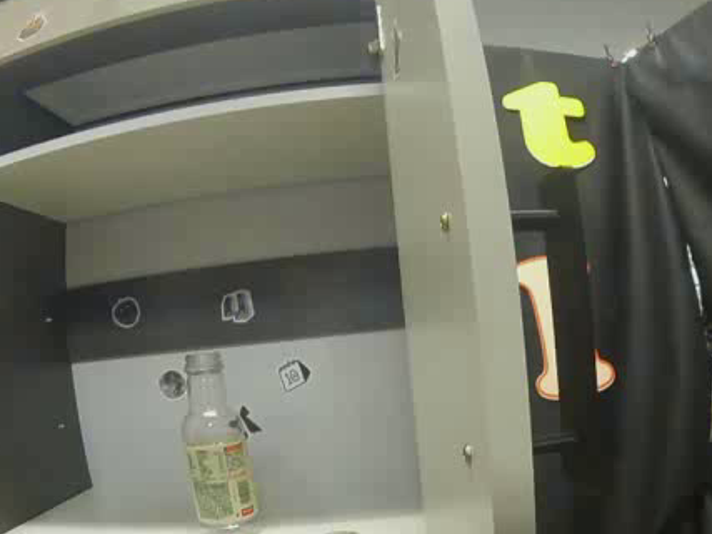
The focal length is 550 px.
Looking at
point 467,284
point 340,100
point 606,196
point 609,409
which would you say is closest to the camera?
point 467,284

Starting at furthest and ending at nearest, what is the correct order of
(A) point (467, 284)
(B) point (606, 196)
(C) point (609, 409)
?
1. (B) point (606, 196)
2. (C) point (609, 409)
3. (A) point (467, 284)

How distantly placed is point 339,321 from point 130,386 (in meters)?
0.308

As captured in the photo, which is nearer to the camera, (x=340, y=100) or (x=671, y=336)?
(x=340, y=100)

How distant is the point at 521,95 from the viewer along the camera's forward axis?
1.116 metres

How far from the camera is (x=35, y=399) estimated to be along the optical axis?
592mm

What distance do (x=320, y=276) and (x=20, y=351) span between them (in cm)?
41.7

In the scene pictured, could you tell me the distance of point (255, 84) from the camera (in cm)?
69.9

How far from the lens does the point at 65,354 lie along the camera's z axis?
0.683 meters

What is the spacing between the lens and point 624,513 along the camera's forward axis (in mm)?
824

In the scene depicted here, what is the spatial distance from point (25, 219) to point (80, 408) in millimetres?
313

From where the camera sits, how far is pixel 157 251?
701 millimetres

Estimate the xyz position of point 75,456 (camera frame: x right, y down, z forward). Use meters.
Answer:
(-0.417, 0.283, 0.642)

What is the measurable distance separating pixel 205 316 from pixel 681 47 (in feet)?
3.551

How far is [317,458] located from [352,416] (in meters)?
0.078

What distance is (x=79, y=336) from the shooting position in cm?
68.6

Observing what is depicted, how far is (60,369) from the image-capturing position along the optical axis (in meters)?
0.663

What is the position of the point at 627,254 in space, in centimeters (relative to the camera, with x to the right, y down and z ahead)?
(55.1, -5.0, 98.3)

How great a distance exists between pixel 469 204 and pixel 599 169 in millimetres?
1051

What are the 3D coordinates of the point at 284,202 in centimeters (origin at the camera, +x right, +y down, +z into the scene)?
(-9.7, -10.0, 70.6)

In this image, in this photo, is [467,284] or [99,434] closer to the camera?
[467,284]

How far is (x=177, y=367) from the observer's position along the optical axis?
66.6 centimetres

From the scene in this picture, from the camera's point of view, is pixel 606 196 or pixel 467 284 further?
pixel 606 196
